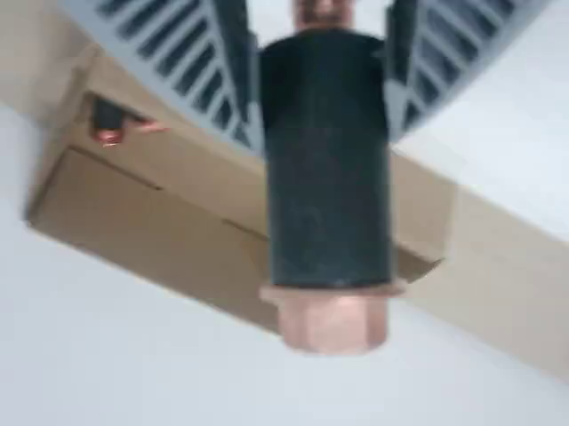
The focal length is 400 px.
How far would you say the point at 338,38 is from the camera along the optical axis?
0.111 metres

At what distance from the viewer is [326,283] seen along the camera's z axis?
0.112m

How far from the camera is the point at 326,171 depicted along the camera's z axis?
0.367 feet

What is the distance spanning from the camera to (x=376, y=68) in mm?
116

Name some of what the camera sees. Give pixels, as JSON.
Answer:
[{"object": "box", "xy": [177, 204]}]

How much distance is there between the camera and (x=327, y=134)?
0.365 feet
